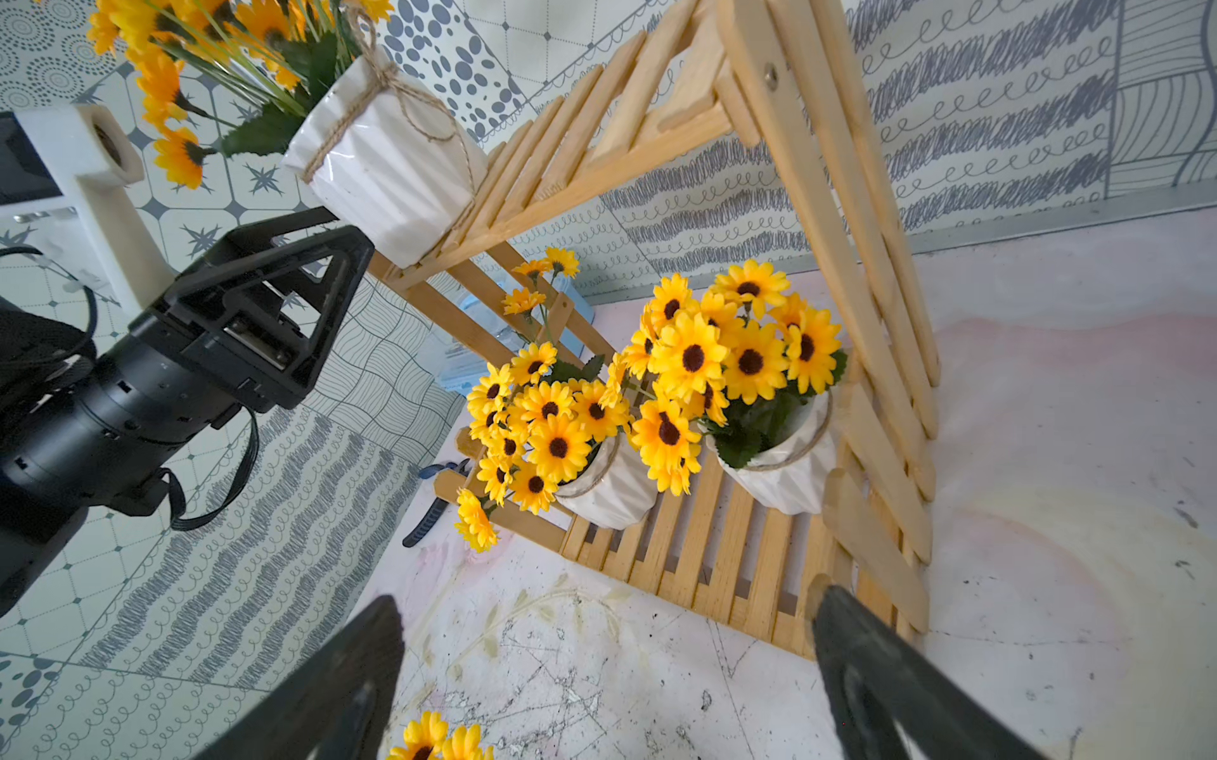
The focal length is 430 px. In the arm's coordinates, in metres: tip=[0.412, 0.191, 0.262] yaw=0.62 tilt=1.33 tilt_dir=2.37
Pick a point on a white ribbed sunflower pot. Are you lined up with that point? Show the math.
White ribbed sunflower pot: at (783, 476)
Where the gripper would land if lowered straight down: (871, 757)
Gap right in the image ≈ 0.017 m, after correcting for the viewing angle (in raw pixels, the point is left of the landing spot)
Gap up in the image ≈ 0.113 m
Image right, in the arm's axes = (cos(yaw), sin(yaw)) = (cos(0.62), sin(0.62)) = (0.814, 0.581)
Image up, in the arm's axes = (-sin(yaw), cos(yaw)) = (-0.581, 0.814)
Move = gap right · image right + gap up · image up = 0.017 · (0.814, 0.581) + 0.113 · (-0.581, 0.814) = (-0.052, 0.102) m
Goal = tip + move = (0.412, 0.191) + (-0.052, 0.102) = (0.360, 0.293) m
Distance to move = √((-0.052)² + 0.102²) = 0.114 m
Lined up (within 0.02 m)? 0.114 ≥ 0.02, so no
